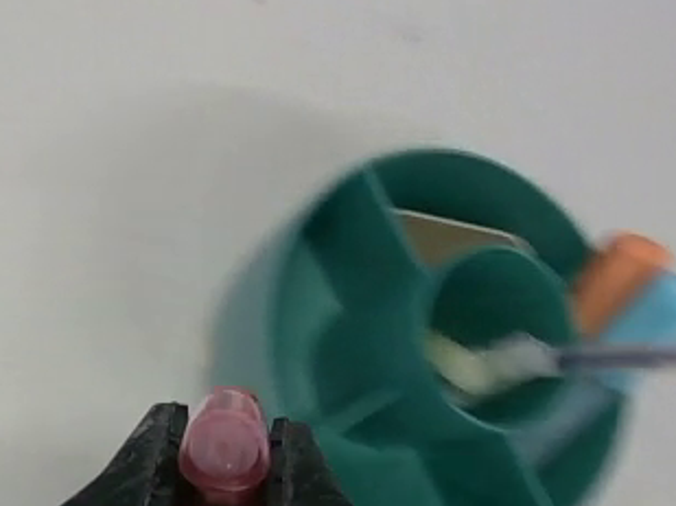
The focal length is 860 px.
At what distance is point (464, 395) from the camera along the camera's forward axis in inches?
11.45

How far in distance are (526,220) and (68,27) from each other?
21.2cm

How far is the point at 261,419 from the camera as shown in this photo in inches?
5.04

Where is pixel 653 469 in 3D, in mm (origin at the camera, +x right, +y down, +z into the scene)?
(161, 111, 442)

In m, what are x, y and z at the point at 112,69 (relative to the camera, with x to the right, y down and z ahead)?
(-0.099, -0.080, 0.380)

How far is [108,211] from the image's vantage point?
1.188ft

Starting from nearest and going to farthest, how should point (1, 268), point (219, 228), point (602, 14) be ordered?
1. point (1, 268)
2. point (219, 228)
3. point (602, 14)

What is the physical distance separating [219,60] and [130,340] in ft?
0.456

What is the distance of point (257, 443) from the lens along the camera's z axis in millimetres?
119

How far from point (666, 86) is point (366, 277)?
0.911 feet

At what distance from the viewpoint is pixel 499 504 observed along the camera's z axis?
12.53 inches

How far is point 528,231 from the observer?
35.0 cm

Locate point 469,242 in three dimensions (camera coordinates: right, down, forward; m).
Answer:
(0.052, -0.004, 0.354)

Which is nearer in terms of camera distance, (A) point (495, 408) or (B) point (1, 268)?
(A) point (495, 408)

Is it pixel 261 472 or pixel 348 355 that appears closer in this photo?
pixel 261 472

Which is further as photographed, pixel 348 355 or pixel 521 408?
pixel 348 355

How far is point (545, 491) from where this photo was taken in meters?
0.324

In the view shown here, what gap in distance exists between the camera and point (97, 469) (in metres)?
0.331

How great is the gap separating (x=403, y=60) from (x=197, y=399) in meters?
0.203

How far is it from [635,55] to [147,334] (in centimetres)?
32.8

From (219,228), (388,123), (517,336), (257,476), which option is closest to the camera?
(257,476)

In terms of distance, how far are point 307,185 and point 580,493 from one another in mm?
181

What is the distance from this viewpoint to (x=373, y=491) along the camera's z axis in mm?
347
